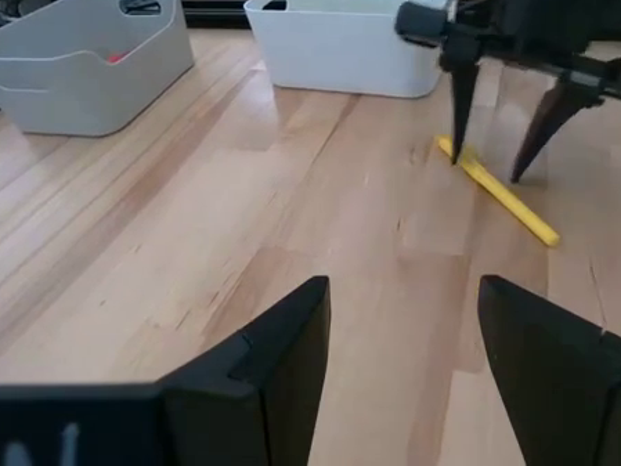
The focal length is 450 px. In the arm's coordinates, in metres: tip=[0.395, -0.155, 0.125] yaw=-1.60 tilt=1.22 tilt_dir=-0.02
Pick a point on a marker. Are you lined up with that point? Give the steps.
Marker: at (509, 206)
Where the gripper would land, going straight down: below the image
Offset right in the image ≈ 0.086 m
Offset up in the image ≈ 0.174 m
Image right, in the arm's axes = (cos(yaw), sin(yaw)) = (cos(-1.60), sin(-1.60)) = (-0.029, -1.000)
Image up, in the arm's axes = (-sin(yaw), cos(yaw)) = (1.000, -0.029)
Move = offset right × image right + offset up × image up = 0.086 × (-0.029, -1.000) + 0.174 × (1.000, -0.029) = (0.172, -0.091) m
New position = tip + move = (0.395, -0.155) + (0.172, -0.091) = (0.567, -0.246) m
Distance to move = √(0.172² + (-0.091)²) = 0.195 m
Lined up (within 0.02 m)? 0.195 ≥ 0.02, so no
